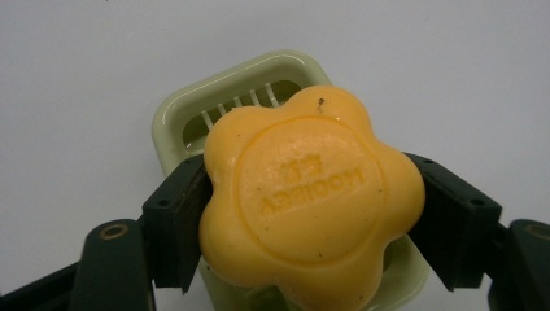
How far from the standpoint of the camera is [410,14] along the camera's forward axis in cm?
18.2

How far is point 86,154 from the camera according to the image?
0.156 m

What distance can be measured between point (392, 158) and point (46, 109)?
0.192 meters

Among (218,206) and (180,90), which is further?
(180,90)

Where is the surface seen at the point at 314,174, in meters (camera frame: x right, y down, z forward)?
(0.009, 0.004, 0.068)

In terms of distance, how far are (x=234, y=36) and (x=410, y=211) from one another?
0.501 ft

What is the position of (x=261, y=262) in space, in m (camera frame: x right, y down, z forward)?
(-0.003, 0.025, 0.065)

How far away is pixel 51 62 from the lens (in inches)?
6.92

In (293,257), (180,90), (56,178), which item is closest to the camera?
(293,257)

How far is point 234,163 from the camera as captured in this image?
70 millimetres

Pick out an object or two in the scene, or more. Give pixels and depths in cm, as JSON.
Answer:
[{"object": "orange flower-shaped soap", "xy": [311, 198], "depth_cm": 6.7}, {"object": "pale green soap dish", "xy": [195, 117], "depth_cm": 13.9}]

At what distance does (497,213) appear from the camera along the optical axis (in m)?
0.065

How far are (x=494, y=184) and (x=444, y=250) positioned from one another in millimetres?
102

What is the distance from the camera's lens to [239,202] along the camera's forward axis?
67 mm

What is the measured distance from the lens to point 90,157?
0.155 m

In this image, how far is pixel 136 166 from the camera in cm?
15.3

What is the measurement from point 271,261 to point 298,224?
0.41 inches

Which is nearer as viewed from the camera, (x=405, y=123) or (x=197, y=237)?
(x=197, y=237)
